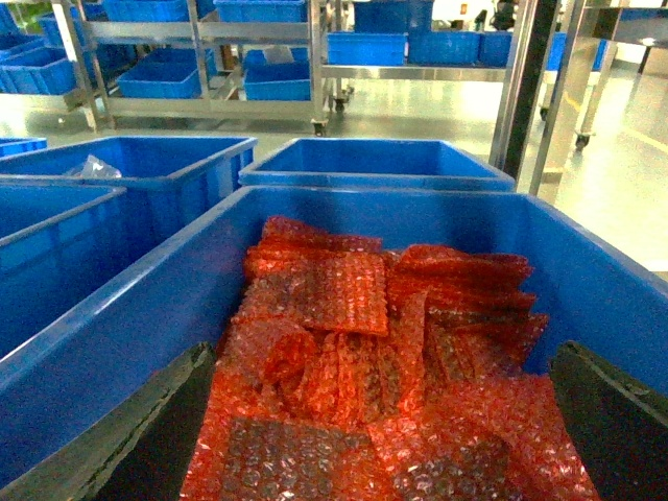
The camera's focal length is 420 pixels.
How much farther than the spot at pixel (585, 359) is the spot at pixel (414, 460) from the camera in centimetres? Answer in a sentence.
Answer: That's about 13.7 centimetres.
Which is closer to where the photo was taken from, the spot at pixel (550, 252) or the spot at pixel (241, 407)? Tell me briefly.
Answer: The spot at pixel (241, 407), by the look of it.
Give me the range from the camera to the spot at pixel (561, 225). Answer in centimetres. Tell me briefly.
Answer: Close to 39.1 centimetres.
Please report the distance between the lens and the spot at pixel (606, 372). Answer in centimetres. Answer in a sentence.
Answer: That's 8.9 centimetres.
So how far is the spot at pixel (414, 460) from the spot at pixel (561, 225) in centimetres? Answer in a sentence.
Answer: It comes to 27.1 centimetres.
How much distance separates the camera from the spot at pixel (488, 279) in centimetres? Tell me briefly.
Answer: Around 42.5 centimetres.
